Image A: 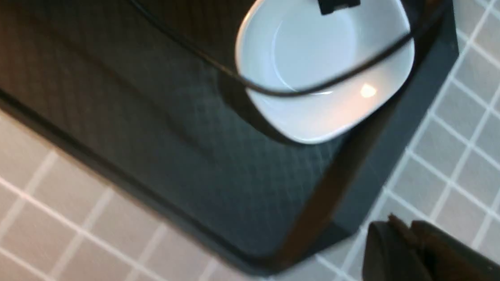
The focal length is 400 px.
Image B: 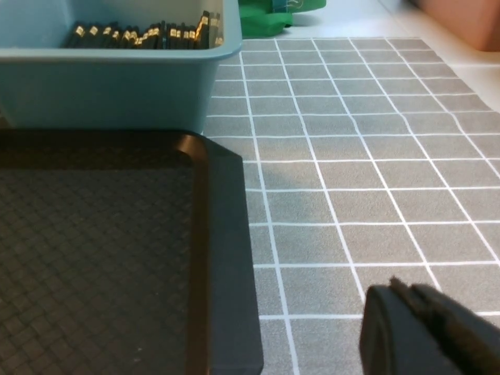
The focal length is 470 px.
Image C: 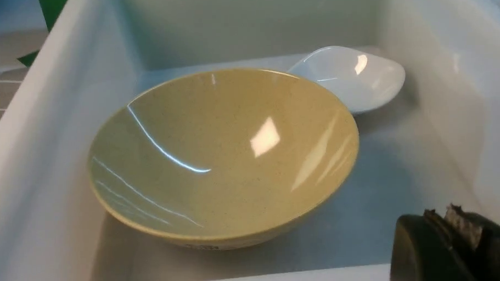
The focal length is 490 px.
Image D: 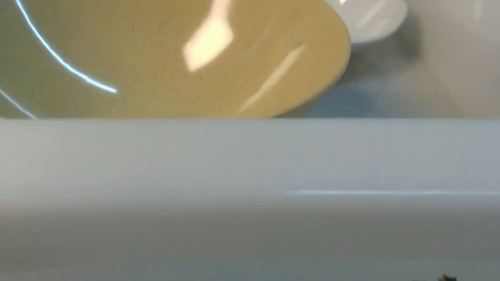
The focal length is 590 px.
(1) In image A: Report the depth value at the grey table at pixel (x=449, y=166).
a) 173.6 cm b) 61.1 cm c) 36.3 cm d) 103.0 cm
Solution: c
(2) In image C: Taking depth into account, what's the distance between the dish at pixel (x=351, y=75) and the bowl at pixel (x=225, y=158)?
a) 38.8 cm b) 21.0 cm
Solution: b
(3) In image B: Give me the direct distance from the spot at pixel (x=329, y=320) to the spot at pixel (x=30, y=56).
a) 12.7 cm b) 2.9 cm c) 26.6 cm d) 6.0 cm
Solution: c
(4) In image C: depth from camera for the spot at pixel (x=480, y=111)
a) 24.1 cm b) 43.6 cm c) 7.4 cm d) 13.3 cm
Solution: b
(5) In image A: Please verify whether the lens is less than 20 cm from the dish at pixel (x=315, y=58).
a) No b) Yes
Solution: a
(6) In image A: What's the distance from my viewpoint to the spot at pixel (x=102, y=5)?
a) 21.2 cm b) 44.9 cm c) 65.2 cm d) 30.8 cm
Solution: d
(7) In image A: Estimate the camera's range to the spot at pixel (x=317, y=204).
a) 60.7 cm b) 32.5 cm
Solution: b
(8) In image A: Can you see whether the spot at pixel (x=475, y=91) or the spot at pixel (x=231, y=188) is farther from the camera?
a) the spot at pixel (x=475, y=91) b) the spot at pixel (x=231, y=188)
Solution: a
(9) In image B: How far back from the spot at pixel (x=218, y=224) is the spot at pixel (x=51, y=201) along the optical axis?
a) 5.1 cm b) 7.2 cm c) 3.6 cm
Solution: a
